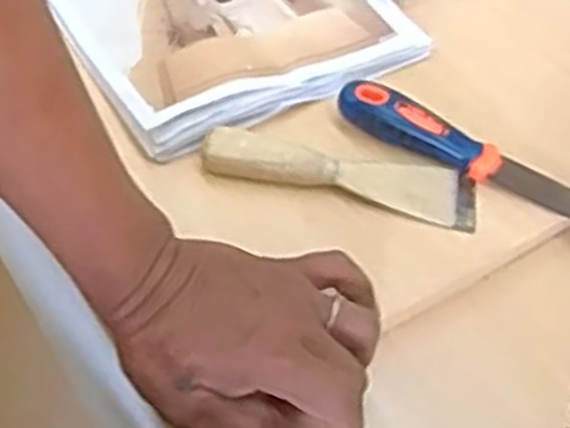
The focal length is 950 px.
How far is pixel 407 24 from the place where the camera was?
656 millimetres

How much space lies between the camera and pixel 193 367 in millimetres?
440

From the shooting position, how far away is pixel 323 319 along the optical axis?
0.480 meters

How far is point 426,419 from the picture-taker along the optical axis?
0.506 m

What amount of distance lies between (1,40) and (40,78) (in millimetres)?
24

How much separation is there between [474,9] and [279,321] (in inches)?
13.35

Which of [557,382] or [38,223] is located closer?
[38,223]

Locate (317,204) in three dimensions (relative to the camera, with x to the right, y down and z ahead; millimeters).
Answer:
(19, -6, 564)

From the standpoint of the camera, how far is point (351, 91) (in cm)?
59.3

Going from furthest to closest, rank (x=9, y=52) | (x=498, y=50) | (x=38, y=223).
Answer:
(x=498, y=50), (x=38, y=223), (x=9, y=52)

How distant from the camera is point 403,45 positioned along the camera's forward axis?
0.645m

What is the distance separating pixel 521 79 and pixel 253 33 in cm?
18.6

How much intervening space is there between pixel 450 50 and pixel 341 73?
0.312ft

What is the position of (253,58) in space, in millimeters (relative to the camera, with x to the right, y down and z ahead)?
(-20, -101, 615)

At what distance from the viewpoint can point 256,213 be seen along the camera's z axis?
1.846ft

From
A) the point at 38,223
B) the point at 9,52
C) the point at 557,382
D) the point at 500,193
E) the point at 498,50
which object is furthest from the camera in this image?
the point at 498,50

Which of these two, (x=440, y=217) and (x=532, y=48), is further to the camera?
(x=532, y=48)

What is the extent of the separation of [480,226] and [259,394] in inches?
7.14

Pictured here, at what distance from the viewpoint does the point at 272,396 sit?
467 millimetres

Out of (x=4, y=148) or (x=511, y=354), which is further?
(x=511, y=354)

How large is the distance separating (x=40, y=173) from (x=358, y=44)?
0.288 metres

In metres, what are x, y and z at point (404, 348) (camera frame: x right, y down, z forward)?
(0.066, 0.074, 0.529)

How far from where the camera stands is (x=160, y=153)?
1.882 ft
